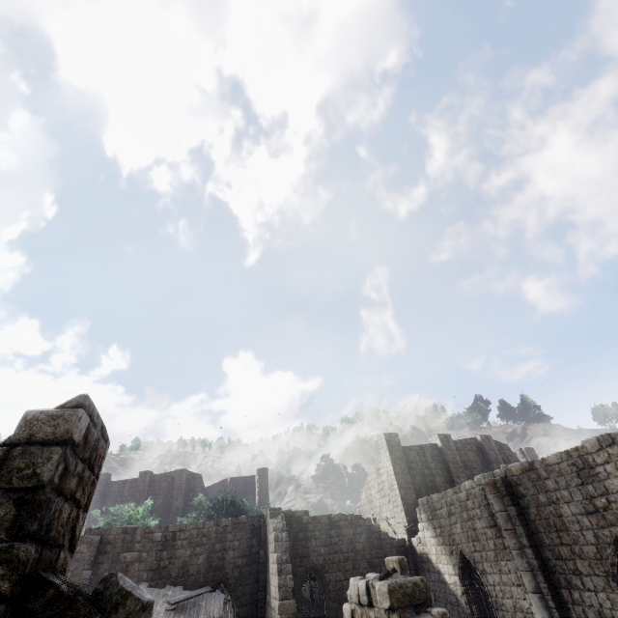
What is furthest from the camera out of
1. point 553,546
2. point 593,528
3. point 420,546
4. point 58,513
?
point 420,546

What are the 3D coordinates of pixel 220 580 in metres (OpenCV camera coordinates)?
(-4.93, 15.16, 17.23)

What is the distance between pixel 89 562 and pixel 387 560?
18.2 meters

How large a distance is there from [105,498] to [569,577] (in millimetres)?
43711

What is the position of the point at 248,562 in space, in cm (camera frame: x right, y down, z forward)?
(-352, 1477, 1800)

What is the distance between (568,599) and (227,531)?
16457 mm

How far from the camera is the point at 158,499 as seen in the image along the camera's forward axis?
3684 cm

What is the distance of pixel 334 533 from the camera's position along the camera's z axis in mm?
19938

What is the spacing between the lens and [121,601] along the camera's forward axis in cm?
267

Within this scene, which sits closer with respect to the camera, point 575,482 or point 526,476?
point 575,482

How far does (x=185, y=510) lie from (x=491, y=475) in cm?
3559

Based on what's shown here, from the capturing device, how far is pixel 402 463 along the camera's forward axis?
2364 cm

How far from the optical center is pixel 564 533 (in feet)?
38.0

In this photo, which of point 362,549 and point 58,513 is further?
point 362,549

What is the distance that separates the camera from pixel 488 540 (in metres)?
14.7

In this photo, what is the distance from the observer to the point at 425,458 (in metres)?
24.8

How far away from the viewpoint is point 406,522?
835 inches

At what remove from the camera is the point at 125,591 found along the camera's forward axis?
2729mm

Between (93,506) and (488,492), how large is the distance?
137 ft

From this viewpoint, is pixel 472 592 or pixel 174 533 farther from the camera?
pixel 174 533

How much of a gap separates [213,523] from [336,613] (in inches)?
338

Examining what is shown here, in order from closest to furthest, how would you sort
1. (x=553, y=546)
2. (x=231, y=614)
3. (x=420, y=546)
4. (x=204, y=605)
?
(x=553, y=546)
(x=204, y=605)
(x=231, y=614)
(x=420, y=546)

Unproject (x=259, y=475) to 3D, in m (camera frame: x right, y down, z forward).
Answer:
(-6.97, 23.33, 43.28)
